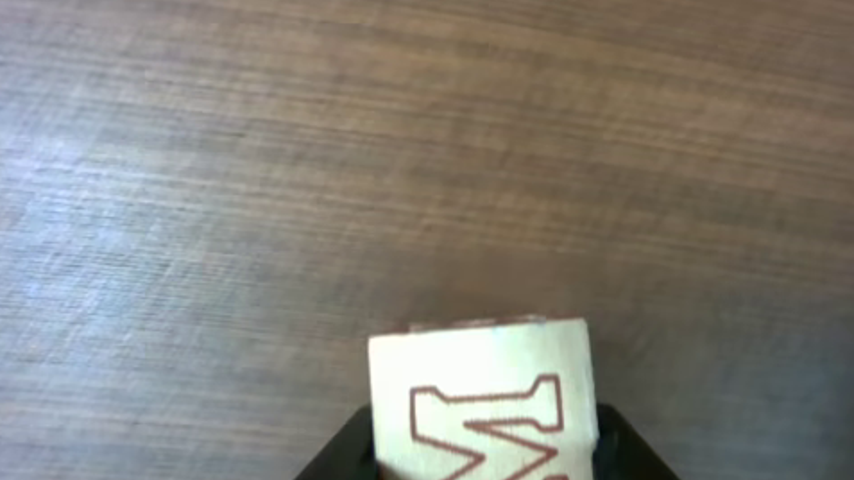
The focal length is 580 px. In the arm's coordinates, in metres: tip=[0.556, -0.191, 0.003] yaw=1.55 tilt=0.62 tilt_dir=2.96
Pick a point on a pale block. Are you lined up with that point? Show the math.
Pale block: pixel (482, 393)
Going straight down, the gripper lands at: (483, 438)
Error right in the image: about -0.002 m
Error up in the image: about 0.010 m
Image right, in the arm's axes = (cos(yaw), sin(yaw)) = (cos(1.55), sin(1.55)) = (0.021, 1.000)
Image up, in the arm's axes = (-sin(yaw), cos(yaw)) = (-1.000, 0.021)
Move = error right * image right + error up * image up = -0.002 * (0.021, 1.000) + 0.010 * (-1.000, 0.021) = (-0.010, -0.002) m
New position = tip + move = (0.556, -0.191) + (-0.010, -0.002) = (0.546, -0.193) m
Length of the move = sqrt((-0.010)^2 + (-0.002)^2) = 0.010 m
Lined up (within 0.02 m)? 0.010 < 0.02, so yes
